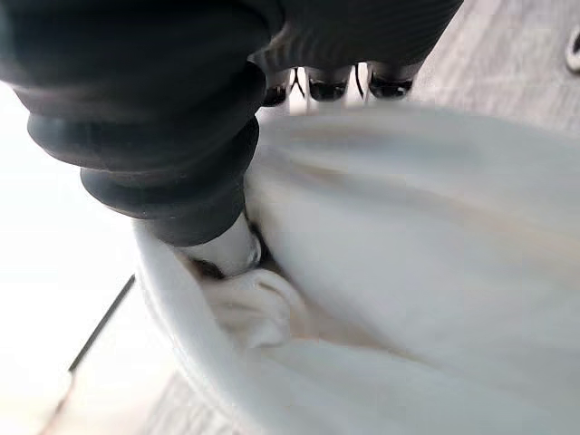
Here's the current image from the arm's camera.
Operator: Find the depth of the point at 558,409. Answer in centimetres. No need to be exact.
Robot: 10 centimetres
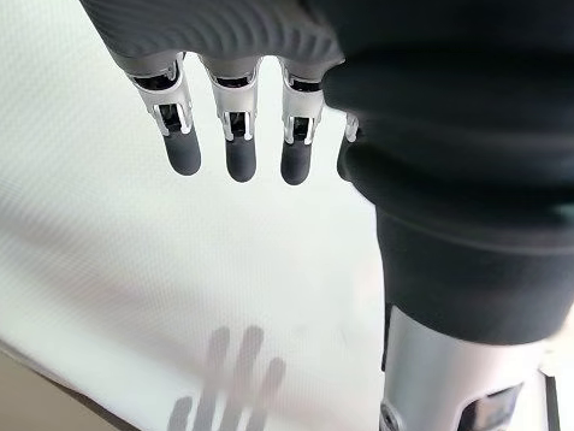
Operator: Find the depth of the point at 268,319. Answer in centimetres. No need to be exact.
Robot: 26 centimetres
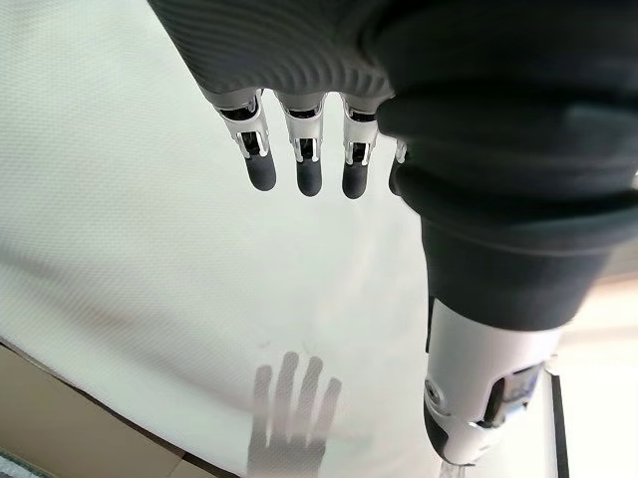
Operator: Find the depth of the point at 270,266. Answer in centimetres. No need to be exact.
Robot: 27 centimetres
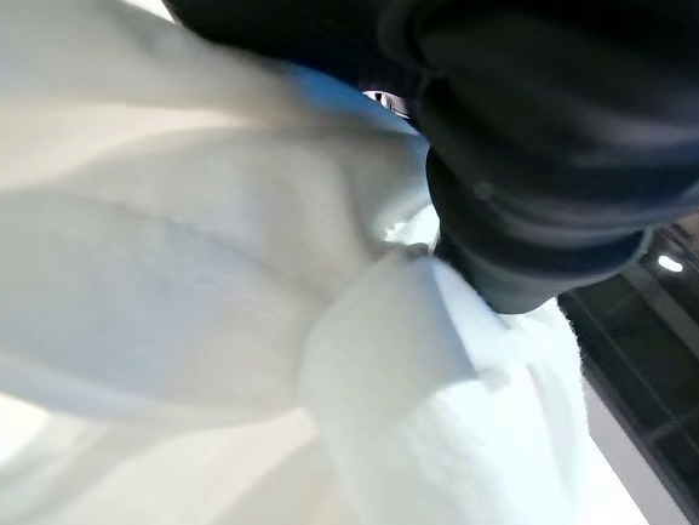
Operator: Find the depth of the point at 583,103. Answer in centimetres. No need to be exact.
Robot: 5 centimetres
